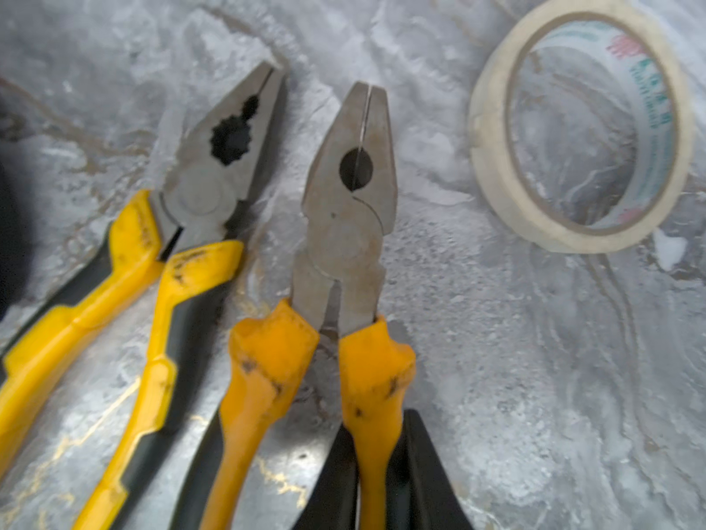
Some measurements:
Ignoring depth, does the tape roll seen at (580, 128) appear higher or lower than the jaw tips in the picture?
Higher
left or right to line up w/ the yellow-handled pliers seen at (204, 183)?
Left
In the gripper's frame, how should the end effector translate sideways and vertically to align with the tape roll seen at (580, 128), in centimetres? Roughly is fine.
9 centimetres to the right, 8 centimetres up
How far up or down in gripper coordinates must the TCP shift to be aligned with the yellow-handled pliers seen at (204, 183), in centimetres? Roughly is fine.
7 centimetres up
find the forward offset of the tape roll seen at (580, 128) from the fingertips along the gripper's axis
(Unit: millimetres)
Approximately 87 millimetres
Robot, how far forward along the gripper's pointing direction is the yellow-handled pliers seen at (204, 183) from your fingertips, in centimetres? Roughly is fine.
Approximately 3 centimetres
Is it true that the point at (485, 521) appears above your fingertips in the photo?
No
